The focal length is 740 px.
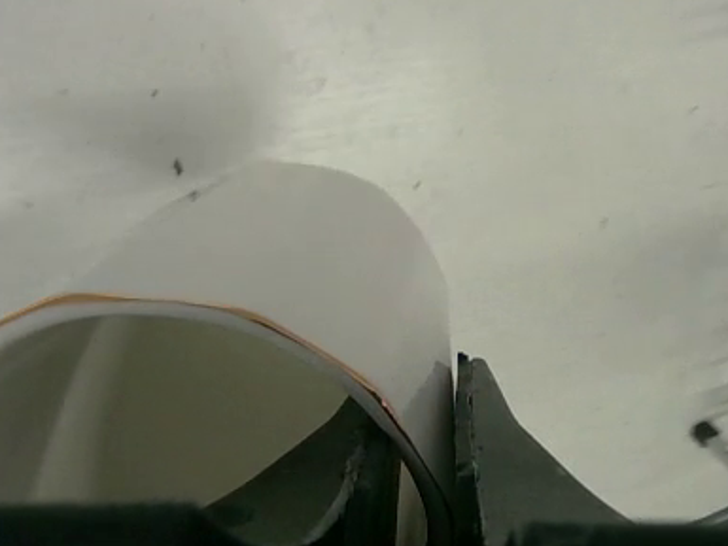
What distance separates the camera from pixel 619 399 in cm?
41.0

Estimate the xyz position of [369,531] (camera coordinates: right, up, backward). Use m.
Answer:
(0.001, -0.030, -0.086)

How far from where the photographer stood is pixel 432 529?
111 mm

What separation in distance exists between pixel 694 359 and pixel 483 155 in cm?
20.8

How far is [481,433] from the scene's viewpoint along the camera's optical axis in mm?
99

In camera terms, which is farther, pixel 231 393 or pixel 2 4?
pixel 2 4

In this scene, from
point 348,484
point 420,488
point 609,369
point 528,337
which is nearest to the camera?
point 348,484

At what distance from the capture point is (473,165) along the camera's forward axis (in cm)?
30.6

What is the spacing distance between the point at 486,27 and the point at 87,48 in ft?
0.456

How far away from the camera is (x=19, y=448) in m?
0.140

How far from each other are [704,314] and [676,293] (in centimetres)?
3.1

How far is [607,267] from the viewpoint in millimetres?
357

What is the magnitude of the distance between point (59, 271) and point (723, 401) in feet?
1.264

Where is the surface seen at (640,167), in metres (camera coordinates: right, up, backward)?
(0.130, 0.050, -0.334)

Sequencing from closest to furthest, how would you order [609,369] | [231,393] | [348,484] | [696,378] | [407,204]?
[348,484], [231,393], [407,204], [609,369], [696,378]

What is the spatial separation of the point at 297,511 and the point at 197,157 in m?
0.212

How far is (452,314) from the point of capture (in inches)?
13.41

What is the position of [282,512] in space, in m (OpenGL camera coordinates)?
(-0.008, -0.024, -0.076)

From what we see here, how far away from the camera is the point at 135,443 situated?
16.3 centimetres

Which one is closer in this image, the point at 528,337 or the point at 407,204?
the point at 407,204

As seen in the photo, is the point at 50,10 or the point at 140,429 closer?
the point at 140,429

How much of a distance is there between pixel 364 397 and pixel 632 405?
13.96 inches

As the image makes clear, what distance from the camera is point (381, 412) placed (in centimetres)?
10.5
